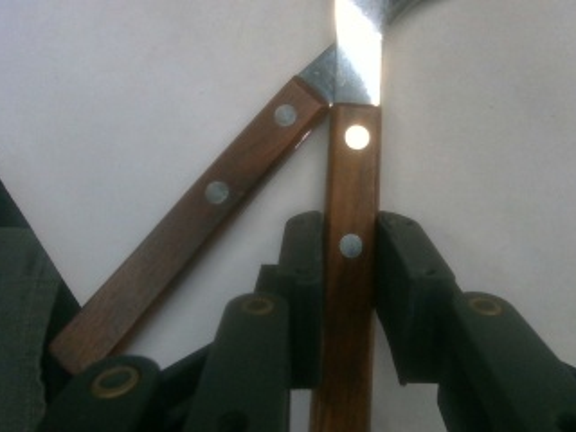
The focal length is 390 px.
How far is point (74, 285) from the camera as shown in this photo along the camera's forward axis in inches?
4.67

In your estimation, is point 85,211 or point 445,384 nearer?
point 445,384

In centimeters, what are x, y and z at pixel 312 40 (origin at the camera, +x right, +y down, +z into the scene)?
(0.7, -5.1, 11.3)

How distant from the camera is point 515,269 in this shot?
107mm

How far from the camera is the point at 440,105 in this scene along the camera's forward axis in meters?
0.109

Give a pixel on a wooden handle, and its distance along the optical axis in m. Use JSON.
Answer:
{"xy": [348, 236], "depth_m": 0.088}

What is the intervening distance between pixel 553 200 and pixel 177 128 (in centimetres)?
11.0

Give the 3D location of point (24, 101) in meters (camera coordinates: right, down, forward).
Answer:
(-0.078, -0.034, 0.121)

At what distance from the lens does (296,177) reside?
0.113 meters

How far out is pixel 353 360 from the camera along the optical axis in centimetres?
8.7

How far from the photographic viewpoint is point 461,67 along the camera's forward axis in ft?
0.357

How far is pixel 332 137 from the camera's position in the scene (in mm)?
91

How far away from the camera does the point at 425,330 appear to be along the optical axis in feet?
0.230

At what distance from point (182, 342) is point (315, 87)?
3.21 inches

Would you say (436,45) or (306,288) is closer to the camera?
(306,288)

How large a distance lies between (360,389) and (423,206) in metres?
0.053

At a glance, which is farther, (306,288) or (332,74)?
(332,74)
